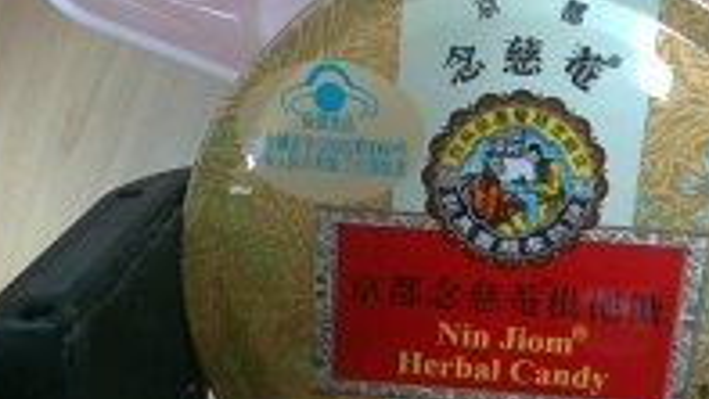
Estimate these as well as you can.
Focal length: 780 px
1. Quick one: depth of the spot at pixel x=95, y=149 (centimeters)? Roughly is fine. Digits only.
31
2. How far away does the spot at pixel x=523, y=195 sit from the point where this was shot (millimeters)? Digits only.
77
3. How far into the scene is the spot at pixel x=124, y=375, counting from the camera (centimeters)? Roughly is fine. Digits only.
8
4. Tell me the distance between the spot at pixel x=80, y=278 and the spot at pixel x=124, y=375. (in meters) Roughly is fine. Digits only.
0.01
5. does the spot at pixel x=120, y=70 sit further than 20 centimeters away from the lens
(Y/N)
Y
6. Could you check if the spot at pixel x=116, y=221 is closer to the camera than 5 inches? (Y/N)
Y
